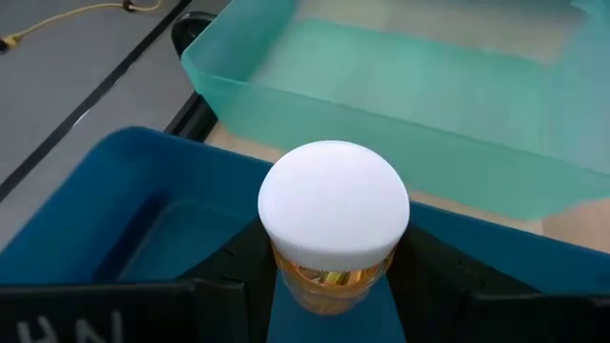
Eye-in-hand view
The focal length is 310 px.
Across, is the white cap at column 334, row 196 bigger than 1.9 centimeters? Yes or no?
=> yes
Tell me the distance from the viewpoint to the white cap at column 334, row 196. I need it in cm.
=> 8.8 centimeters
